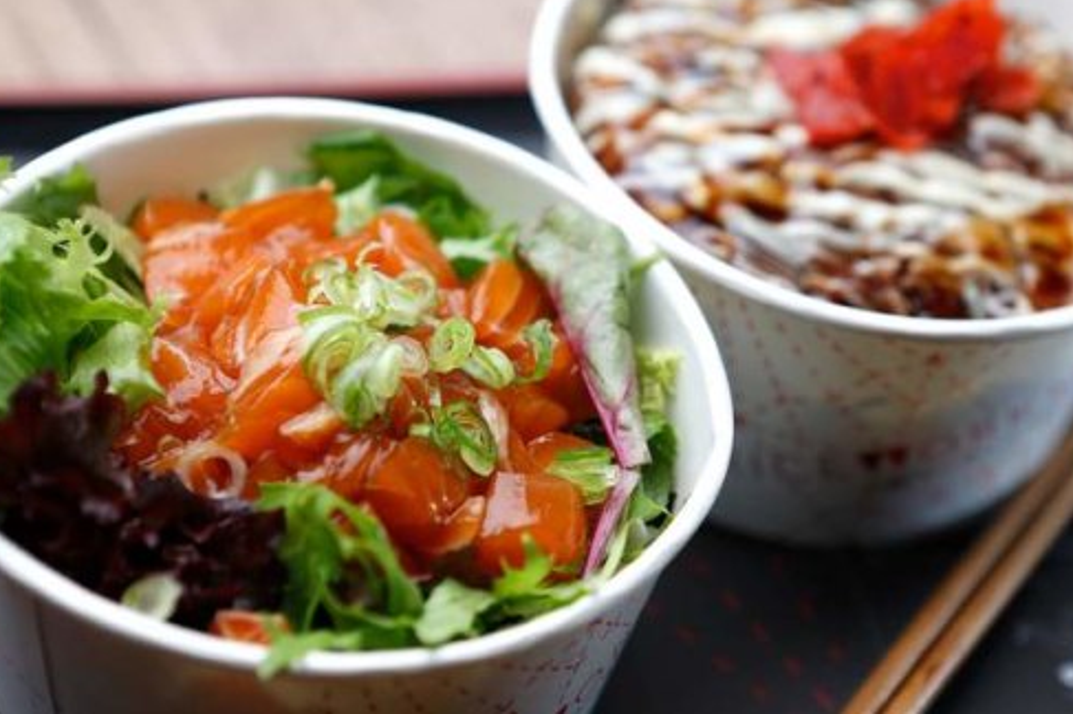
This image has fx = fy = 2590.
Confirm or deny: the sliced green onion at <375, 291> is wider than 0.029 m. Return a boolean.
false
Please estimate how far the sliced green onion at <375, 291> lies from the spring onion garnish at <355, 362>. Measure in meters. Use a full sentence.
A string stretched from the sliced green onion at <375, 291> to the spring onion garnish at <355, 362> would measure 0.020 m.
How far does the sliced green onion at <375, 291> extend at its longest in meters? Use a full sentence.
The object referred to as the sliced green onion at <375, 291> is roughly 0.023 m long.
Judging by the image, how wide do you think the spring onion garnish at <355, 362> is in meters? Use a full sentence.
The spring onion garnish at <355, 362> is approximately 0.015 m in width.
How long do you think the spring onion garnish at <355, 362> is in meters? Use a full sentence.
The physical length of the spring onion garnish at <355, 362> comes to roughly 0.022 m.
